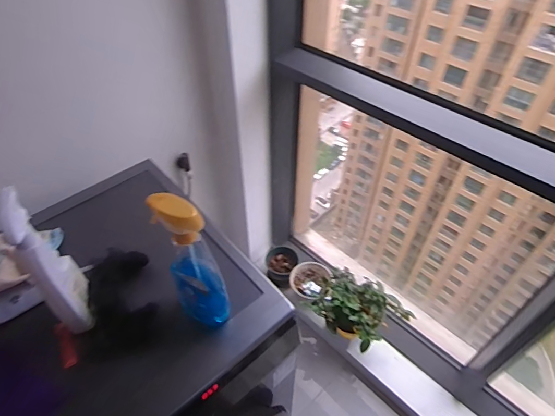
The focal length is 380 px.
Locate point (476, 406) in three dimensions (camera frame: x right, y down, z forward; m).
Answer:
(0.660, 0.661, 1.321)

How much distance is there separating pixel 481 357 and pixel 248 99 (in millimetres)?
1075

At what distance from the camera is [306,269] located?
154.9cm

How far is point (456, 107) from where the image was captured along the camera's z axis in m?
0.783

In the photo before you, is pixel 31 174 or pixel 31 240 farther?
pixel 31 174

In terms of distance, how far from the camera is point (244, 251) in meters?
1.566

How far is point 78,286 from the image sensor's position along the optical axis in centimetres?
60.3

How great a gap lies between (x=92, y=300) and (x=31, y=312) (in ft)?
0.431

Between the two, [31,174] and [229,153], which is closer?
[31,174]

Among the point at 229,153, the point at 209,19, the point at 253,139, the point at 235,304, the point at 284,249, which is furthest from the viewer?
the point at 284,249

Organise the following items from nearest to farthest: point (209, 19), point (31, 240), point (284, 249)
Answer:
1. point (31, 240)
2. point (209, 19)
3. point (284, 249)

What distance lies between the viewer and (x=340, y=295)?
1.350 m

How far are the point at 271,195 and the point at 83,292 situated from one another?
902mm

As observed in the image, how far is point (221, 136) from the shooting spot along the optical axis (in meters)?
1.293

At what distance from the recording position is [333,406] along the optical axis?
1641mm

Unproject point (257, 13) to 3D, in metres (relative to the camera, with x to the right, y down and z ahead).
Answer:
(-0.050, -0.486, 0.958)

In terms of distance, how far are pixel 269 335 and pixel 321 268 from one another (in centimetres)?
92.6

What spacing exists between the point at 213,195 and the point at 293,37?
2.087 ft

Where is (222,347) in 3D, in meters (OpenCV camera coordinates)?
(-0.094, 0.237, 0.646)

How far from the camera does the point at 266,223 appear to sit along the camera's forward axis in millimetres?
1558

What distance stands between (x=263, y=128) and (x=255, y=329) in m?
0.715

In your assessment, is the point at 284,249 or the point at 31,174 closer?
the point at 31,174

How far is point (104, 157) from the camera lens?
99.8 cm
